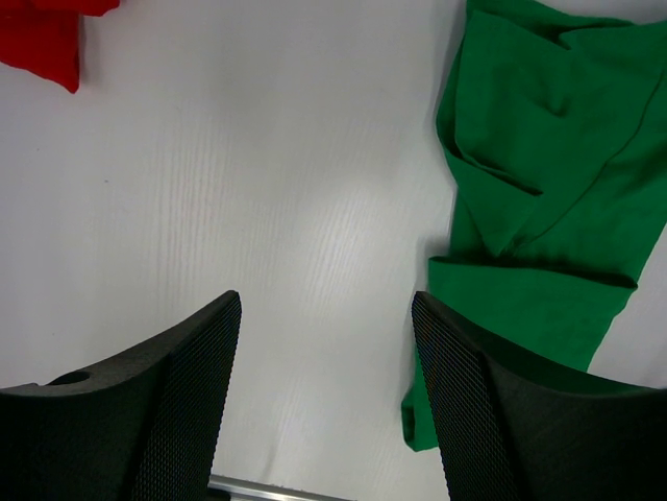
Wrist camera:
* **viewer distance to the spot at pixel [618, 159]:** 0.288 m
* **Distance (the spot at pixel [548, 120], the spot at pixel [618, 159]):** 0.062 m
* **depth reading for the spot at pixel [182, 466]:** 0.092 m
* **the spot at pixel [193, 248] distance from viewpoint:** 0.339 m
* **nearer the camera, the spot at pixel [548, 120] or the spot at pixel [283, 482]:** The spot at pixel [548, 120]
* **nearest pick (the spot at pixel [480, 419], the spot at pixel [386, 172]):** The spot at pixel [480, 419]
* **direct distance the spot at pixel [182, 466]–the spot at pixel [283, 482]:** 0.395 m
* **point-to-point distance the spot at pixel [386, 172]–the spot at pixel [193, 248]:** 0.169 m
